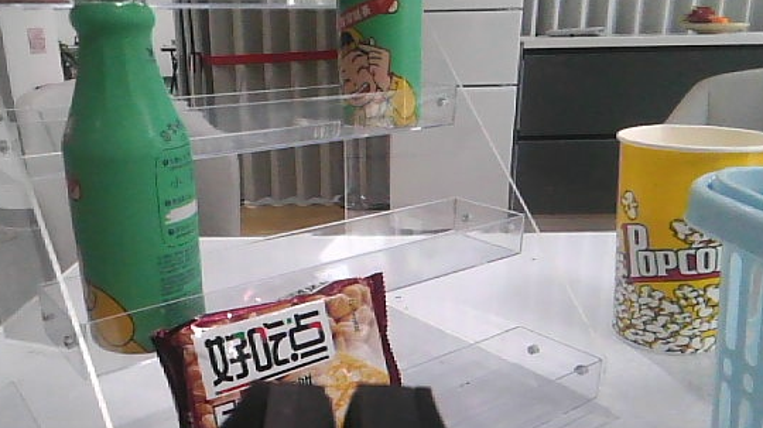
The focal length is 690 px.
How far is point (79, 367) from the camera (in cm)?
35.8
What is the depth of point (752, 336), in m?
0.347
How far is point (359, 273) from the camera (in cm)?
43.8
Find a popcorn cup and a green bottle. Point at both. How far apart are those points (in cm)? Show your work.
Popcorn cup: at (673, 239), depth ≈ 54.9 cm
Green bottle: at (132, 181), depth ≈ 35.1 cm
Difference in the image plane ≈ 36.7 cm
Depth difference = 54.9 - 35.1 = 19.8 cm
Total distance = √(difference in the image plane² + depth difference²) = √(36.7² + 19.8²) = 41.7 cm
